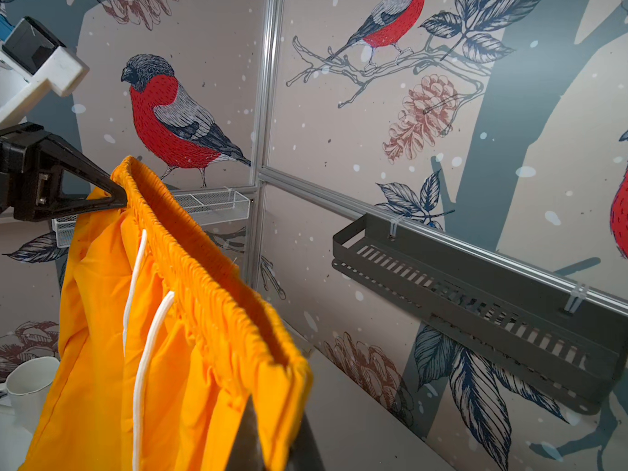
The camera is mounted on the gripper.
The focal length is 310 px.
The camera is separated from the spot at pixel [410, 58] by 0.62 m.
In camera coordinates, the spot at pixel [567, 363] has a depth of 0.39 m.
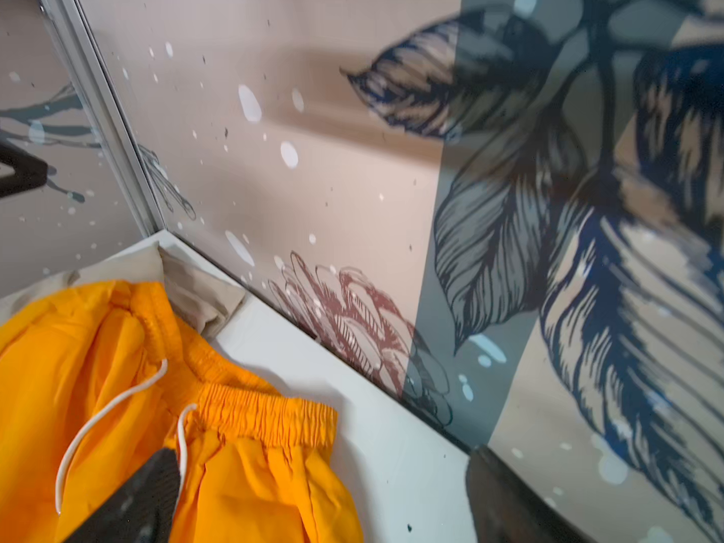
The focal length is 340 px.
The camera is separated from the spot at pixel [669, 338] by 0.20 m.
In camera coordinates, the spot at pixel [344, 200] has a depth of 0.30 m.
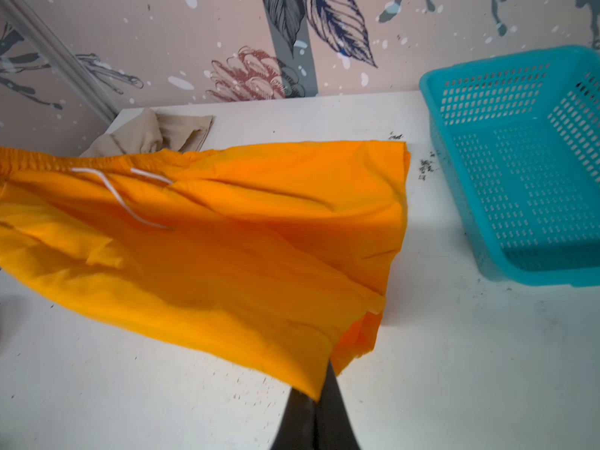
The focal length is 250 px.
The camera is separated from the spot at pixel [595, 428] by 0.25 m.
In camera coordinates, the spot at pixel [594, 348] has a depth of 0.28 m.
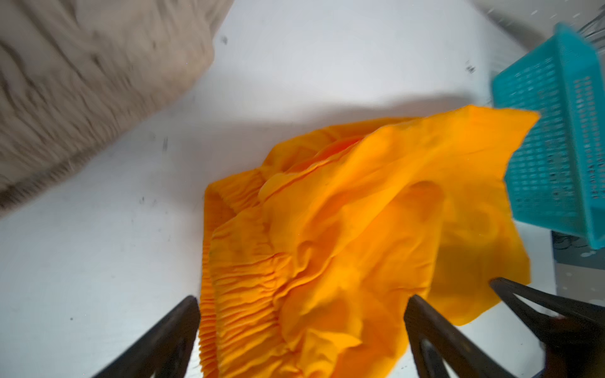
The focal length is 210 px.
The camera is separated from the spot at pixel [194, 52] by 0.14 m.
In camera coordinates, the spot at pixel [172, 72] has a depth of 0.14 m.
